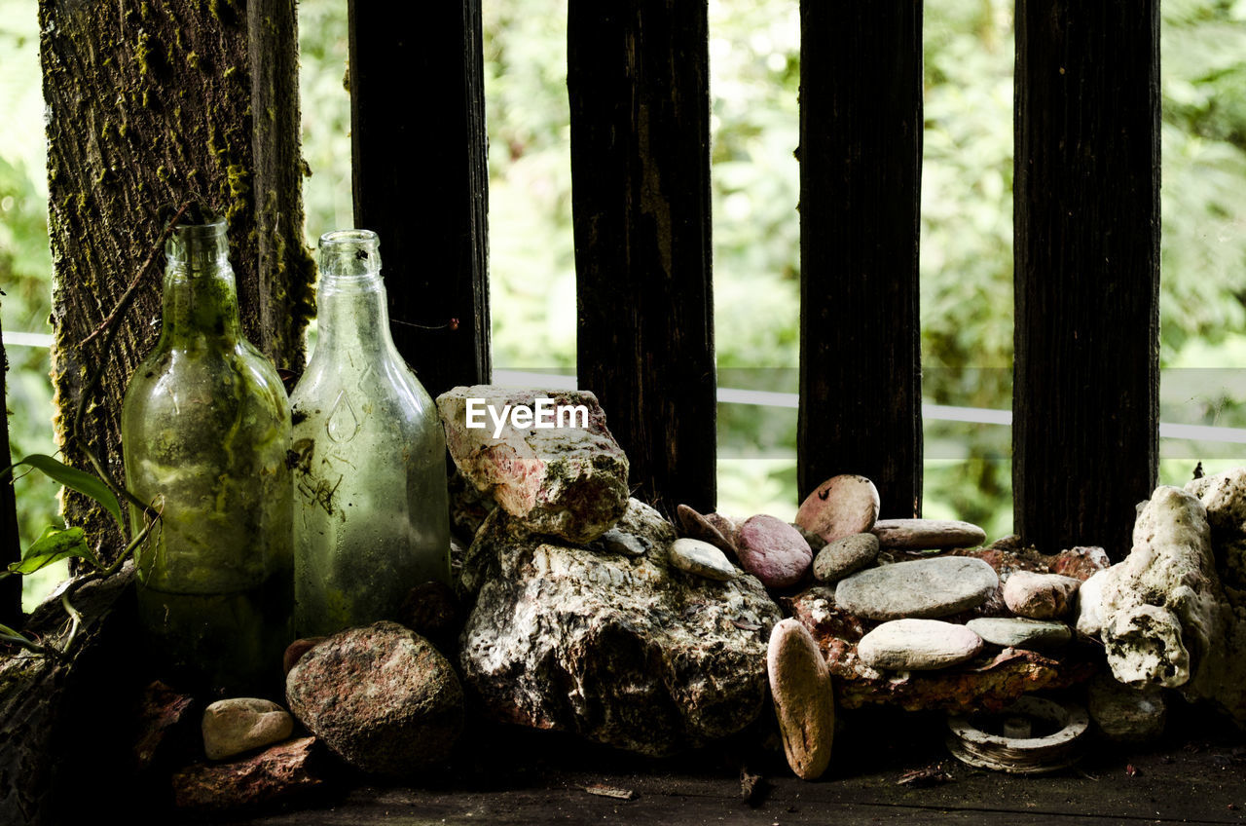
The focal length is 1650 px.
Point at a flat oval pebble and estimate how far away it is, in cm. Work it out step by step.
Position in the image: (917, 587)
Endpoints: (835, 598), (998, 580)
Size in pixels = sqrt((998 - 835)^2 + (598 - 580)^2) = 164 px
Actual size: about 8.3 cm
Distance = focal length * actual size / size in pixels = 1650 * 8.3 / 164 = 83.5 cm
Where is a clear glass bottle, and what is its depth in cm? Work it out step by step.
Position in the image: (210, 479)
Endpoints: (192, 225), (230, 693)
Size in pixels = sqrt((230 - 192)^2 + (693 - 225)^2) = 470 px
Actual size: about 23.3 cm
Distance = focal length * actual size / size in pixels = 1650 * 23.3 / 470 = 81.8 cm
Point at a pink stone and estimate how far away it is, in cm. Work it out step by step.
Position in the image: (774, 551)
Endpoints: (743, 524), (802, 576)
Size in pixels = sqrt((802 - 743)^2 + (576 - 524)^2) = 79 px
Actual size: about 4.2 cm
Distance = focal length * actual size / size in pixels = 1650 * 4.2 / 79 = 87.7 cm
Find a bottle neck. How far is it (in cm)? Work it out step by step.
Position in the image: (351, 297)
Endpoints: (348, 230), (355, 352)
Size in pixels = sqrt((355 - 348)^2 + (352 - 230)^2) = 122 px
Actual size: about 6.1 cm
Distance = focal length * actual size / size in pixels = 1650 * 6.1 / 122 = 82.5 cm
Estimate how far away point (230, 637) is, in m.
0.83
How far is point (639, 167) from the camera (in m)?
0.91
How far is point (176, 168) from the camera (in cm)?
90.9
